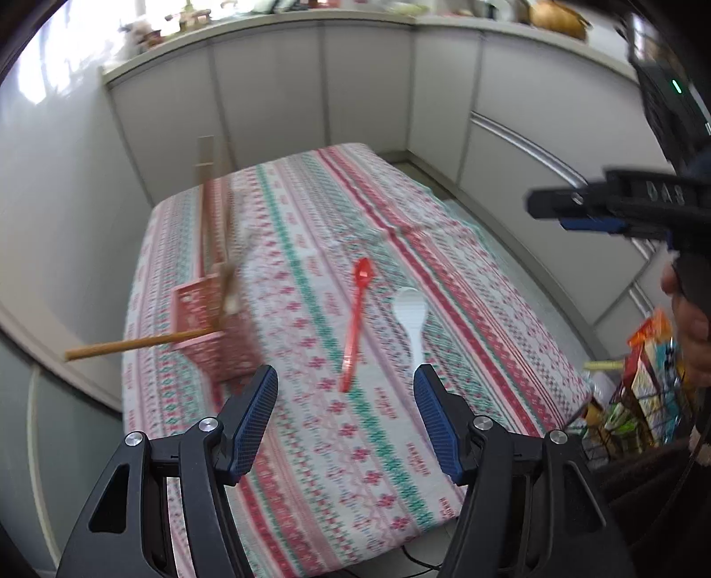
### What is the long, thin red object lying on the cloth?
A spoon

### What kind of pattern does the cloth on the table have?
Stripes with small repeating motifs

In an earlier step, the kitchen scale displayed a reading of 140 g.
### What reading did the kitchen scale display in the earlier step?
140 g

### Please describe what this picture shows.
Two gripper jaws are positioned over a cloth-covered table holding a red spoon, a white spoon and a pink container with wooden utensils, with pale cabinets behind it.

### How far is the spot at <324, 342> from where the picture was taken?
32.5 cm.

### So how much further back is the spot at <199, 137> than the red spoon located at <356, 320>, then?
44.9 cm.

